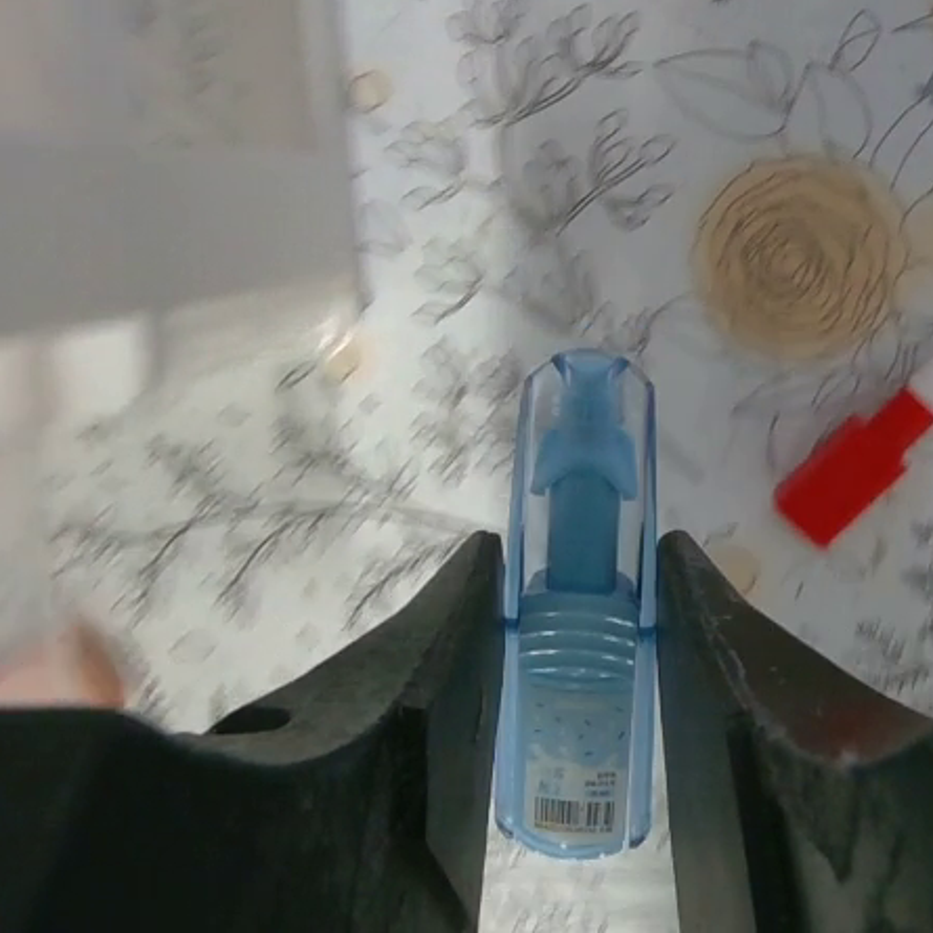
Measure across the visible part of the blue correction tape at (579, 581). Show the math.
True span ≈ 8.4 cm
Opposite edges: (570, 858), (591, 351)
Apparent span = sqrt((591 - 570)^2 + (858 - 351)^2) = 507 px
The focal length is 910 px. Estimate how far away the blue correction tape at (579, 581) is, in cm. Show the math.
Distance = focal length * true span / apparent span = 910 * 8.4 / 507 = 15.1 cm
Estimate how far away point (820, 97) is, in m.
0.16
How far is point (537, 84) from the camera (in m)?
0.17
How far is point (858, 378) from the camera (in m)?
0.17
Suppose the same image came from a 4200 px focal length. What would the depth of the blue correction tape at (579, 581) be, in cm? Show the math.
Distance = focal length * true span / apparent span = 4200 * 8.4 / 507 = 69.6 cm
